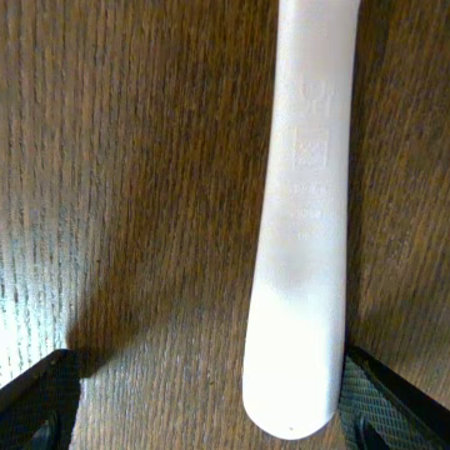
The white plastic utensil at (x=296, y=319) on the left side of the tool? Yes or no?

No.

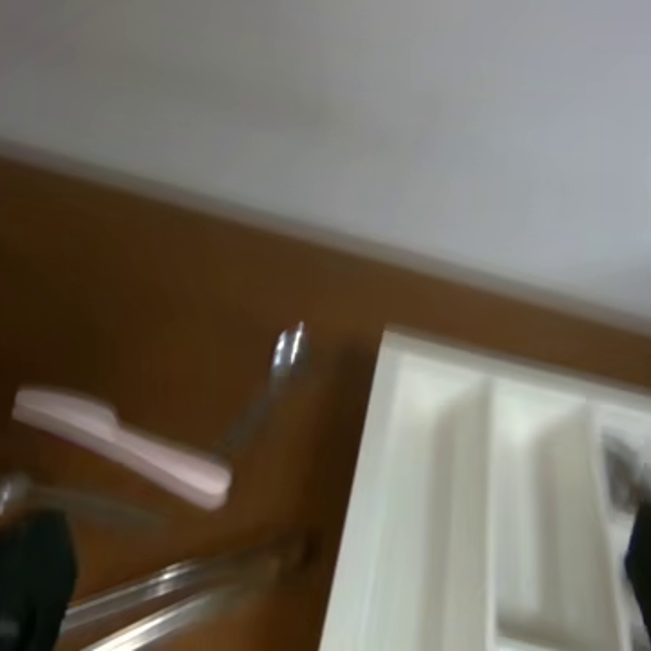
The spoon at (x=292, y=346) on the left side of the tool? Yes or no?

Yes.

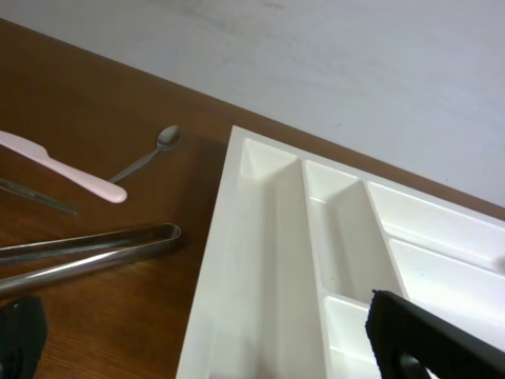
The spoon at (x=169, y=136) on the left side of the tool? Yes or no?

Yes.

